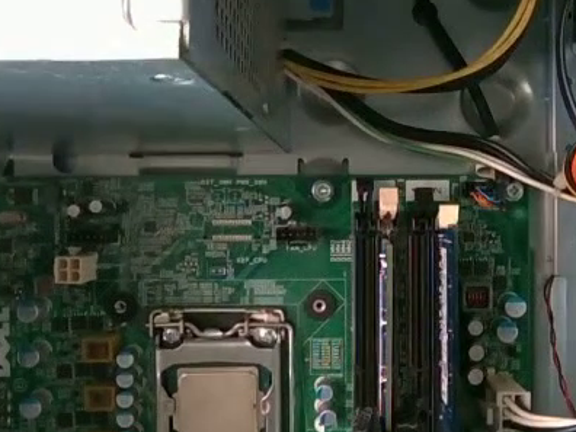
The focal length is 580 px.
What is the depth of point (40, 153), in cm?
21.8
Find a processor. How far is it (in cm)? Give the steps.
Position in the image: (217, 413)
Edges: (173, 411), (261, 411)
Size in the image = 261 - 173 = 88 px
Physical size: about 3.2 cm
Depth = focal length * physical size / size in the image = 580 * 3.2 / 88 = 21.1 cm
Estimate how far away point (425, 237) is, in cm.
20.8
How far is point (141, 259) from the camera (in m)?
0.216
